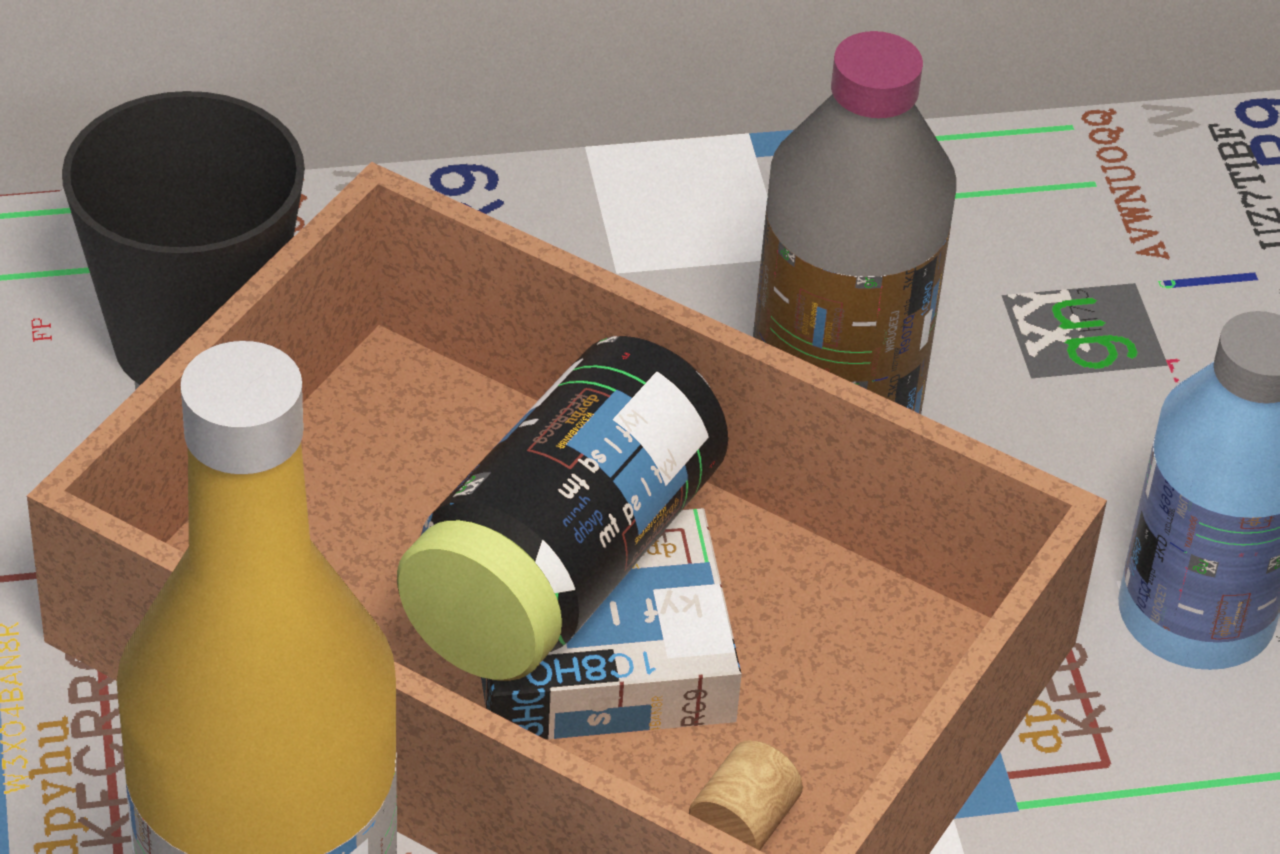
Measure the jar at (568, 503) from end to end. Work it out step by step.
Actual size ≈ 13.3 cm
Opposite edges: (432, 648), (695, 370)
Apparent size = √((695 − 432)² + (648 − 370)²) = 383 px
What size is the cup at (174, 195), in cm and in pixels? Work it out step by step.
Actual size ≈ 8.9 cm
Opposite edges: (91, 277), (263, 109)
Apparent size = √((263 − 91)² + (277 − 109)²) = 240 px
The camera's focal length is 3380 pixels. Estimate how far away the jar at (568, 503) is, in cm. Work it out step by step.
Distance from the camera = focal length × actual size / apparent size = 3380 × 13.3 / 383 = 117.4 cm
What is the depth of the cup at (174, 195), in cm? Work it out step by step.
Distance from the camera = focal length × actual size / apparent size = 3380 × 8.9 / 240 = 125.3 cm
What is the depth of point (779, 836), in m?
1.125
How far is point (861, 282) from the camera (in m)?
1.170
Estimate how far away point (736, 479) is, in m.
1.225
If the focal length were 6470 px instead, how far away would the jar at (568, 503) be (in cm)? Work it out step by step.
Distance from the camera = focal length × actual size / apparent size = 6470 × 13.3 / 383 = 224.7 cm
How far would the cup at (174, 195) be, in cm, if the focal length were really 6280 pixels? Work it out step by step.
Distance from the camera = focal length × actual size / apparent size = 6280 × 8.9 / 240 = 232.9 cm
